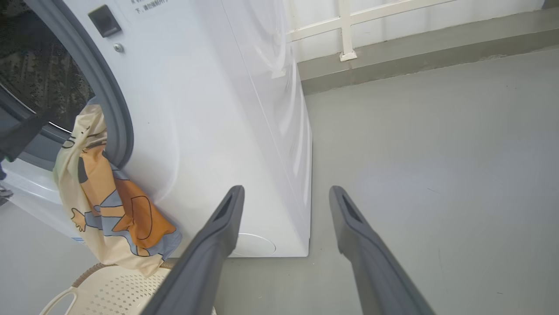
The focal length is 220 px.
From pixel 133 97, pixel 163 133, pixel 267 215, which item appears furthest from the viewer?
pixel 267 215

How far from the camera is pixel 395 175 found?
0.497 metres

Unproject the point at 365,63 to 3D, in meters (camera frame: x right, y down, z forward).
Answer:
(0.330, -0.359, 0.808)

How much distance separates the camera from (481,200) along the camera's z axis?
1.296ft

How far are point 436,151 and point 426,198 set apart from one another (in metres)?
0.146

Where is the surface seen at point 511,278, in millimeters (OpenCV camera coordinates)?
(350, 182, 298)

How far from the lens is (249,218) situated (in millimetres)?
322

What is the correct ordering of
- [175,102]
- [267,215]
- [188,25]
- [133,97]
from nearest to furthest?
1. [188,25]
2. [175,102]
3. [133,97]
4. [267,215]

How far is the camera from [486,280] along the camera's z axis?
12.13 inches

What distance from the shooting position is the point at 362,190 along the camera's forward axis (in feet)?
1.622

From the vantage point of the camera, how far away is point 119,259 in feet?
1.043

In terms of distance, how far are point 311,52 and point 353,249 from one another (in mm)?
968

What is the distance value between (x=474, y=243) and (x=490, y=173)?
0.569 ft

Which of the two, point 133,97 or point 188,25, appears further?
point 133,97

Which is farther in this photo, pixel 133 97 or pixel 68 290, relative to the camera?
pixel 68 290

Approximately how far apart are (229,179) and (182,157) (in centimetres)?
6.0

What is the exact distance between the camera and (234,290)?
414mm

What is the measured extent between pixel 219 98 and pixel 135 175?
220 millimetres

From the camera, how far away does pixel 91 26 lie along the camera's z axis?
7.00 inches

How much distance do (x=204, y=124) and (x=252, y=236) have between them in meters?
0.227

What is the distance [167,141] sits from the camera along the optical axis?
250 millimetres

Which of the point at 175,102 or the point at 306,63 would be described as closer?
the point at 175,102

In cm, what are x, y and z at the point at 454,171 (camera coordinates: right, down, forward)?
(38.4, 3.2, 45.6)
